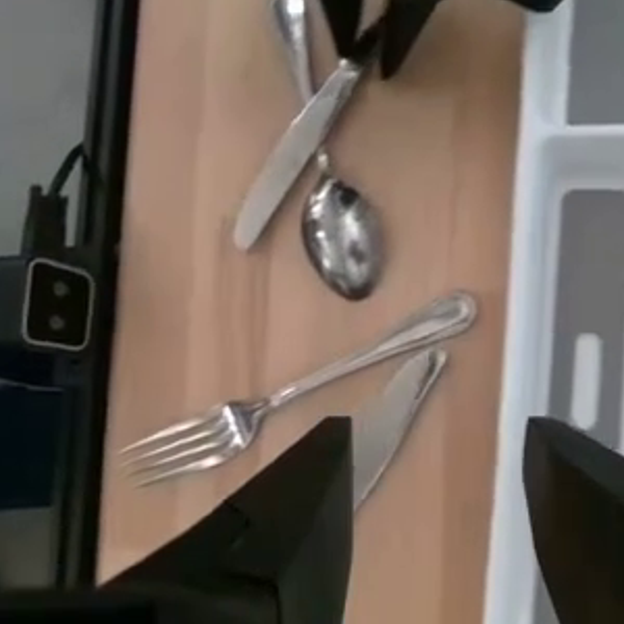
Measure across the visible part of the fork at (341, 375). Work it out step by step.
True size ≈ 20.2 cm
Opposite edges: (129, 476), (475, 313)
Size in the image = sqrt((475 - 129)^2 + (476 - 313)^2) = 382 px
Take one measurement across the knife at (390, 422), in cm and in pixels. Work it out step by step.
True size ≈ 2.5 cm
Opposite edges: (364, 407), (407, 433)
Size in the image = sqrt((407 - 364)^2 + (433 - 407)^2) = 50 px
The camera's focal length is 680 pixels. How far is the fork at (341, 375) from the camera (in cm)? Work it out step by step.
Distance from the camera = focal length * true size / size in the image = 680 * 20.2 / 382 = 36.0 cm
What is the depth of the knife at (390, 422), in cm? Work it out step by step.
Distance from the camera = focal length * true size / size in the image = 680 * 2.5 / 50 = 34.0 cm
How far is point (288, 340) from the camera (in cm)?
34.6
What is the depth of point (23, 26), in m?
1.403
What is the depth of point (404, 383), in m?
0.326
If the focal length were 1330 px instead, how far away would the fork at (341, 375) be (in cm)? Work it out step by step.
Distance from the camera = focal length * true size / size in the image = 1330 * 20.2 / 382 = 70.3 cm
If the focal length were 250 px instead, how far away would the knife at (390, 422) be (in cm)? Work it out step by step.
Distance from the camera = focal length * true size / size in the image = 250 * 2.5 / 50 = 12.5 cm
